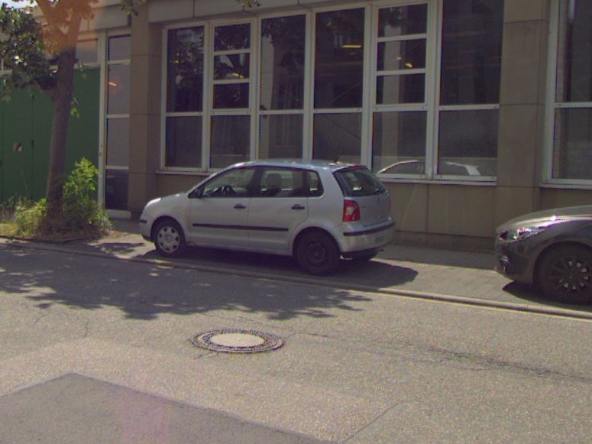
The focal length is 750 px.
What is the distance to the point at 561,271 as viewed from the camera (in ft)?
29.7

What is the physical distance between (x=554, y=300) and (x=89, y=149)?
11528 mm

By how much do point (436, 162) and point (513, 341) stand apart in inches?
290

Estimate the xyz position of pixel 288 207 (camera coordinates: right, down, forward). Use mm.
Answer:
(-134, -189, 10365)

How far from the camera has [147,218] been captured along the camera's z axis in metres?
11.6

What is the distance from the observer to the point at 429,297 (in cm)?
905

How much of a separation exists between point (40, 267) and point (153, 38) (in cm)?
780

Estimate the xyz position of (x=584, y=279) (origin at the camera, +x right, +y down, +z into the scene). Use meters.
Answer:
(3.05, 0.58, 9.10)

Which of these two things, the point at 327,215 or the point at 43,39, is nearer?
the point at 327,215

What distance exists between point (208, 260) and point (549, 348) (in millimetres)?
5248

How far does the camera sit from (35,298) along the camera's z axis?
24.7ft

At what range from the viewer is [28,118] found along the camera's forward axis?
59.6 ft

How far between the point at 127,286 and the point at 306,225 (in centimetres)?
297

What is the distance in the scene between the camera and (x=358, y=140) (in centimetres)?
1436

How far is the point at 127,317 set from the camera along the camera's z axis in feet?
22.8

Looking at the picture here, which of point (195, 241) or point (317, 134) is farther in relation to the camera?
point (317, 134)

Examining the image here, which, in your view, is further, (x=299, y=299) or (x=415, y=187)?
(x=415, y=187)

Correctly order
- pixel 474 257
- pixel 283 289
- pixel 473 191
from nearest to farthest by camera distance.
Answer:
pixel 283 289 < pixel 474 257 < pixel 473 191

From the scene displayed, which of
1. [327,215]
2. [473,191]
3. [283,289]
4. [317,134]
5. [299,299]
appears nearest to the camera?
[299,299]

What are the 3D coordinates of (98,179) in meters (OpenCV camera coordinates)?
(-4.64, -0.97, 17.24)

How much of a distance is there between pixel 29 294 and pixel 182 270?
2.80 metres

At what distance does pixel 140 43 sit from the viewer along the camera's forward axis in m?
15.9

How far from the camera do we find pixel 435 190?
1373cm
